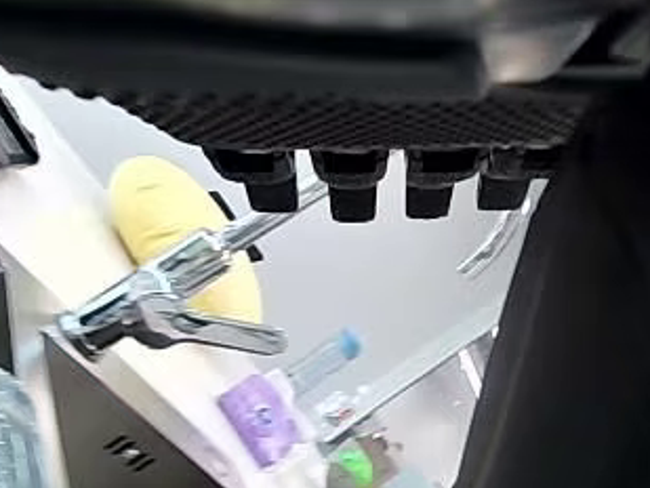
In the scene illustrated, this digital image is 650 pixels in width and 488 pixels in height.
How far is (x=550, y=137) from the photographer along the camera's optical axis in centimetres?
7.9

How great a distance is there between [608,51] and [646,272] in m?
0.02

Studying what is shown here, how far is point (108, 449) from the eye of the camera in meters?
0.52

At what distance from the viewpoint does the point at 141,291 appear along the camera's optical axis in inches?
18.41

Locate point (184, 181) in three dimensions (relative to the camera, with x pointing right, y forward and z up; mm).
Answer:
(-199, 924, 85)

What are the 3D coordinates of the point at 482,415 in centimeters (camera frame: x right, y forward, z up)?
(2.1, 8.0, -2.3)

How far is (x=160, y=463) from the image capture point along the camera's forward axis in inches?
21.61

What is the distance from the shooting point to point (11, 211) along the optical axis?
0.57m

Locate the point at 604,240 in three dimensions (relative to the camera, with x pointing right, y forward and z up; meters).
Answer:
(0.023, 0.051, 0.000)

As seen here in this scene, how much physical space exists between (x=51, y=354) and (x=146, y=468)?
0.519 feet

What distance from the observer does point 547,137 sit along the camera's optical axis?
0.08m

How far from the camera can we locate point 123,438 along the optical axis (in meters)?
0.52

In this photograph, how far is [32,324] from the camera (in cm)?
44.6

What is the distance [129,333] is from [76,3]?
0.45 metres

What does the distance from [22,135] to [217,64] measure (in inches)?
24.27

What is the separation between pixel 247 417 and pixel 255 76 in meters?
0.75

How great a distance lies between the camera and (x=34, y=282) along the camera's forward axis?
0.49 meters
